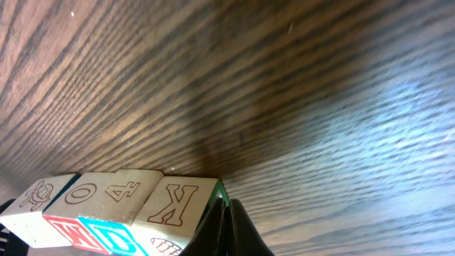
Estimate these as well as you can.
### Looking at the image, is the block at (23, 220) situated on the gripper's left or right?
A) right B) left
B)

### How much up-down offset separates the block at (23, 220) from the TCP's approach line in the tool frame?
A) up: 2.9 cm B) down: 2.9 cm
B)

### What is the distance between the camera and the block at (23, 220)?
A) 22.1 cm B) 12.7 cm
B)

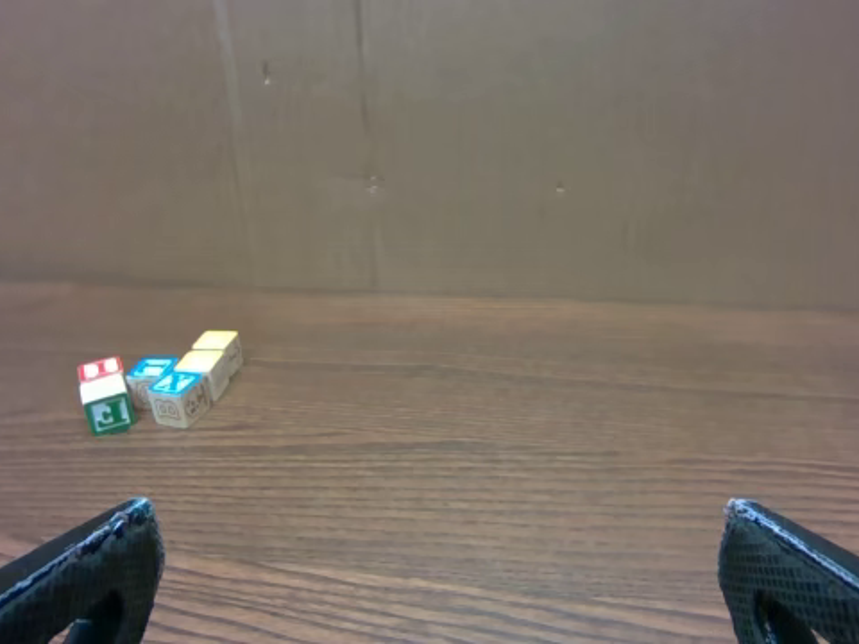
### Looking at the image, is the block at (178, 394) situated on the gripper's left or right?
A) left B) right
A)

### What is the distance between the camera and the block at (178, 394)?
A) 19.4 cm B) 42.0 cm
B)

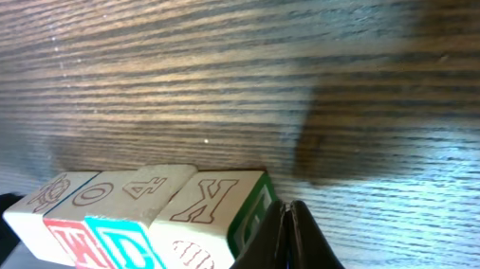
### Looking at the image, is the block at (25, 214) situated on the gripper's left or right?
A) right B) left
B)

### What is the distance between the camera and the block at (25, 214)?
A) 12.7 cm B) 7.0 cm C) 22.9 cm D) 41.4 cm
A)

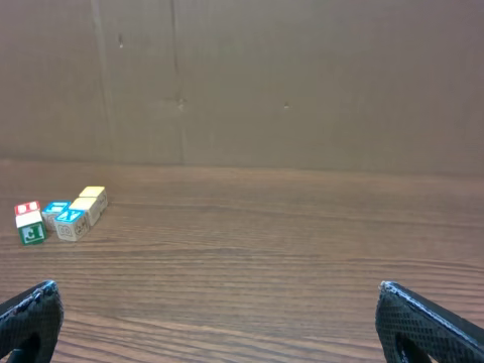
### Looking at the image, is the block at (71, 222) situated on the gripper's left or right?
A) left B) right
A)

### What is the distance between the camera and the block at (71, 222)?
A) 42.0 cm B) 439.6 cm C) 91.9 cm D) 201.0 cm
A)

